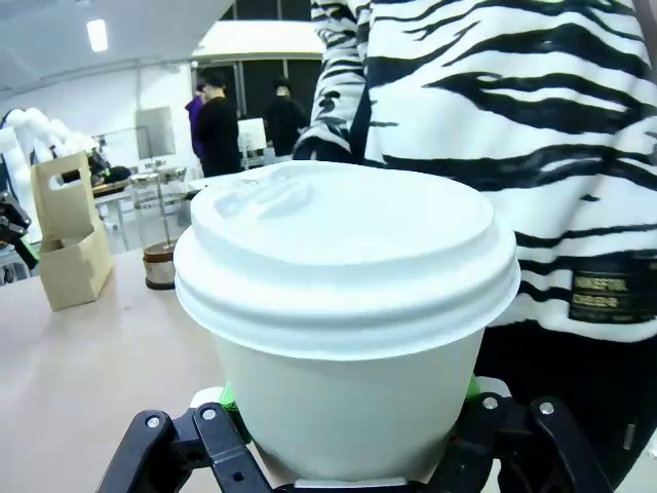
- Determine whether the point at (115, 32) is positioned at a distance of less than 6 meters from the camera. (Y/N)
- Y
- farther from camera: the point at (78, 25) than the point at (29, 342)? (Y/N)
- Y
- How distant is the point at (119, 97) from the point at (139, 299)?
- Straight line: 6.24 meters.
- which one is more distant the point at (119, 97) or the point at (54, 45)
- The point at (119, 97) is the more distant one.
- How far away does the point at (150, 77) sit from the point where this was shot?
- The camera is 5.29 meters from the point at (150, 77).
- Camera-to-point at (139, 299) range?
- 0.49 meters from the camera.
